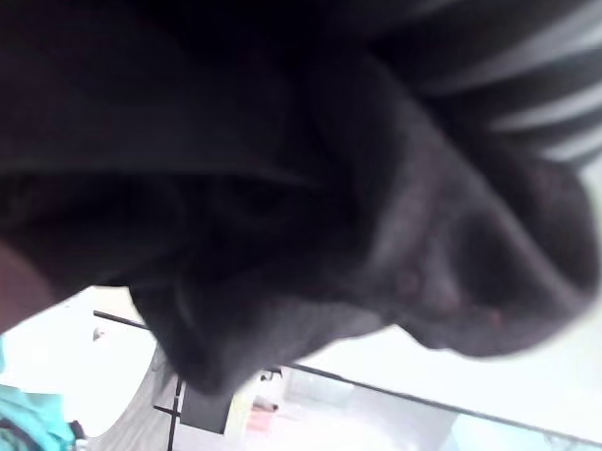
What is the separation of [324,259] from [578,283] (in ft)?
0.187

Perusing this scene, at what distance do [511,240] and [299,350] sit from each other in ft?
0.191

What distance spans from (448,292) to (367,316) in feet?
0.079

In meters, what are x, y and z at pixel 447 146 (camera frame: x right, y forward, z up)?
(0.028, 0.056, 0.015)

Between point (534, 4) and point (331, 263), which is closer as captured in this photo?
point (534, 4)

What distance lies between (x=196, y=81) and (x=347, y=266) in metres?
0.051

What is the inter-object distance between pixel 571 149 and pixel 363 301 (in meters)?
0.054

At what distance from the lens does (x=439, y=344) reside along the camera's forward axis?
0.081 metres

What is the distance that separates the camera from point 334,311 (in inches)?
3.08

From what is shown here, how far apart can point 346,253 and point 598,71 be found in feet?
0.181

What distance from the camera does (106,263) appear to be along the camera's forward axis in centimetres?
7.9

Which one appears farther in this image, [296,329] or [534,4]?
[296,329]

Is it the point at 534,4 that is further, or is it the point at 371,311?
the point at 371,311

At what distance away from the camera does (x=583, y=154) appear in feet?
0.203

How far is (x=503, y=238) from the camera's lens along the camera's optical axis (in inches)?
2.41

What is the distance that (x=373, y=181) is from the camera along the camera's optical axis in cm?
5.8

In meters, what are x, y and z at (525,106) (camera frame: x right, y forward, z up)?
(0.042, 0.055, 0.022)

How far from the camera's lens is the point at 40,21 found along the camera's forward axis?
56 millimetres

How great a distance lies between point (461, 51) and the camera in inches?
1.94

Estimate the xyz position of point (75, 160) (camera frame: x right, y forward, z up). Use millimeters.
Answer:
(-45, 62, 13)

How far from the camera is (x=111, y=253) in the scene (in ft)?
0.256
